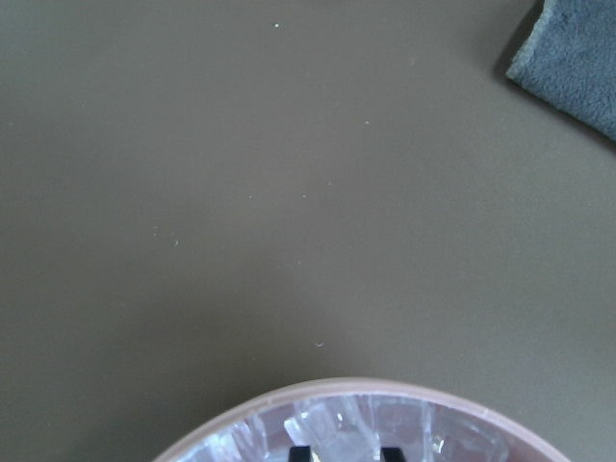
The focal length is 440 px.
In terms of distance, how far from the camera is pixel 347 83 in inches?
9.79

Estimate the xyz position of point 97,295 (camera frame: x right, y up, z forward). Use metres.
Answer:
(-0.114, -0.036, 0.239)

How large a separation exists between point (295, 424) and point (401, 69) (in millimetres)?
191

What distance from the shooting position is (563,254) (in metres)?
0.243

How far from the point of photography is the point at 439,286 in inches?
9.51

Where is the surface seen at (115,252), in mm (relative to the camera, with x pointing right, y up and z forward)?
(-105, -12, 241)

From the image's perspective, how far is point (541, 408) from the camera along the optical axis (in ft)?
0.779

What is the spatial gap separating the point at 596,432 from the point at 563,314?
0.065m

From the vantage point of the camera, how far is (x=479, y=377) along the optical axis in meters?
0.238

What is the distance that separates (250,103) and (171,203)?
70 millimetres

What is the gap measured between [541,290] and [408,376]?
0.086 meters

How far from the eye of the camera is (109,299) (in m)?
0.239

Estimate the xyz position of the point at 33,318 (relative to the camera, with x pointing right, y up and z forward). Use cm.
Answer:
(-14.8, -4.7, 23.8)

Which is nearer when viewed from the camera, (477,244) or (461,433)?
(461,433)

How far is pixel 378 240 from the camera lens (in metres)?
0.243

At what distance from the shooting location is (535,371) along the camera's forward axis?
0.784ft

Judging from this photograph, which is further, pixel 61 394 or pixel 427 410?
pixel 61 394

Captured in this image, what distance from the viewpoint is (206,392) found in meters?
0.236

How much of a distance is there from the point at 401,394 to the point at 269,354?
94 mm

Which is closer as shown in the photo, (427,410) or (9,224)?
(427,410)

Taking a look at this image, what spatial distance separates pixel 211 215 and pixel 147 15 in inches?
4.67
